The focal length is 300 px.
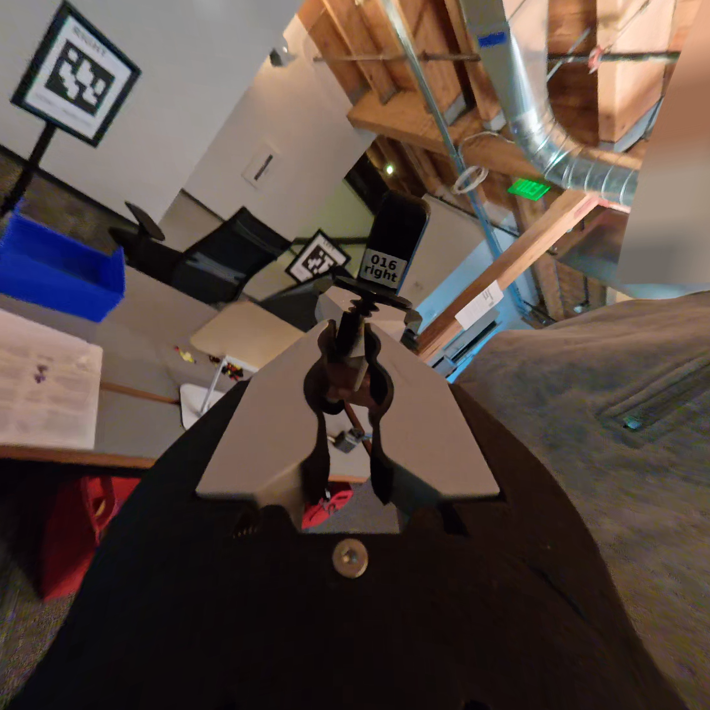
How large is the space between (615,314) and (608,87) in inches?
102.35

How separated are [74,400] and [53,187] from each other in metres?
3.008

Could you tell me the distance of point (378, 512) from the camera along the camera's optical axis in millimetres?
2266

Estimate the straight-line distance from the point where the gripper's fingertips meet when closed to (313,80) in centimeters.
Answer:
640.8

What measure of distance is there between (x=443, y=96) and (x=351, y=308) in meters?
4.333

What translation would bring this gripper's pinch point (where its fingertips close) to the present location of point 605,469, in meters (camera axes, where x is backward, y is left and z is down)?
(-0.084, -0.199, 0.106)

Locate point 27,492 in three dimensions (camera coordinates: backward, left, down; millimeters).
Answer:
(-966, 1062, 447)

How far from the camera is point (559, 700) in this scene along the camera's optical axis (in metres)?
0.037

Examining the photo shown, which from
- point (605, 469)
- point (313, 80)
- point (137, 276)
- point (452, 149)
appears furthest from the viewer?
point (313, 80)

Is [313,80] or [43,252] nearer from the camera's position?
[43,252]

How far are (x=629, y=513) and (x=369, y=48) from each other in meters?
5.805

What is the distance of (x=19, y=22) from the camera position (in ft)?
6.236

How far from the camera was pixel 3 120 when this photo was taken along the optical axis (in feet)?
6.964

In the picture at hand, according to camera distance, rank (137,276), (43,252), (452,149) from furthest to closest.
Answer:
(452,149), (137,276), (43,252)

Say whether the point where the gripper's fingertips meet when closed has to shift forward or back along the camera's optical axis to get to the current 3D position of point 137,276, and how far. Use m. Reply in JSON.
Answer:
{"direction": "forward", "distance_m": 0.869}

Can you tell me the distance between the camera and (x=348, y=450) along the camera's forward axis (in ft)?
3.753

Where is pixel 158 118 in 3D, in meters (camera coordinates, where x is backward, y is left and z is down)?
(-2.440, 1.607, -1.937)

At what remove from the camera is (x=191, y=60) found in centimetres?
231.6

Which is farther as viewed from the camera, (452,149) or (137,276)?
(452,149)

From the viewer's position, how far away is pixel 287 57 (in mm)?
2751

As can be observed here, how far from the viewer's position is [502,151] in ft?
9.559

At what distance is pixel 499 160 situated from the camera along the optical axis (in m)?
2.927

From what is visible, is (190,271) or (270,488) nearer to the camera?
(270,488)

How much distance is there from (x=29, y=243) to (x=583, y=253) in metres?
3.151

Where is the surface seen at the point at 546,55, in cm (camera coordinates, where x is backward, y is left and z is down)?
(-176.0, -113.0, -176.8)

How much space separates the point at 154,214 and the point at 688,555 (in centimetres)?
370.4

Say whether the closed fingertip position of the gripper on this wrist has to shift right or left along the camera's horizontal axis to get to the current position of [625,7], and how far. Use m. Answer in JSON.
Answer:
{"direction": "right", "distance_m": 1.415}
